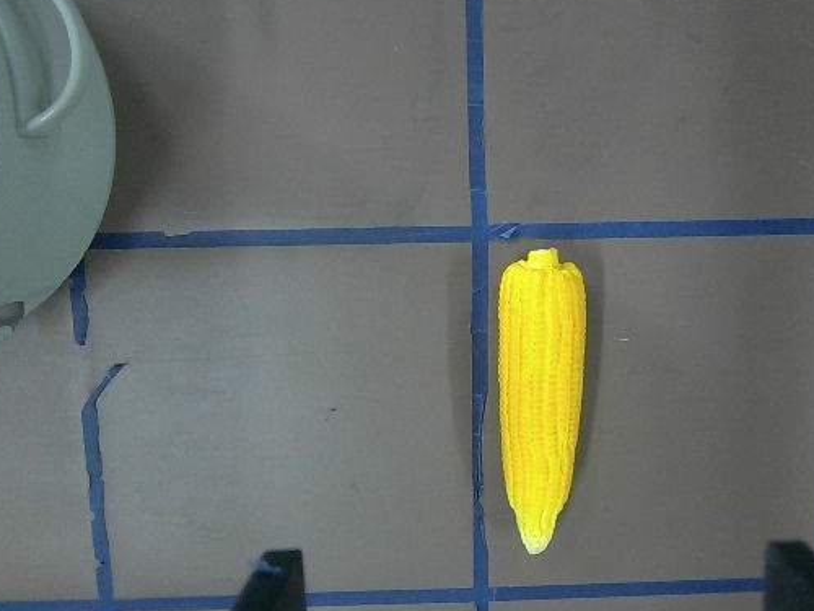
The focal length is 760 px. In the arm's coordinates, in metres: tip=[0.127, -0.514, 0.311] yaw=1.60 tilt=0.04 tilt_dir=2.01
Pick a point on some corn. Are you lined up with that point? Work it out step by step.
Corn: pixel (541, 289)
Going straight down, the gripper lands at: (477, 340)
Gap right in the picture ≈ 0.034 m
Gap up in the picture ≈ 0.035 m
Picture right, in the arm's axes = (cos(yaw), sin(yaw)) = (cos(1.60), sin(1.60)) = (-0.029, 1.000)
Picture up, in the arm's axes = (-sin(yaw), cos(yaw)) = (-1.000, -0.029)
Move = gap right × picture right + gap up × picture up = 0.034 × (-0.029, 1.000) + 0.035 × (-1.000, -0.029) = (-0.036, 0.033) m
Goal = tip + move = (0.127, -0.514) + (-0.036, 0.033) = (0.091, -0.481) m
Length of the move = √((-0.036)² + 0.033²) = 0.049 m
Lined up (within 0.02 m)? 0.049 ≥ 0.02, so no
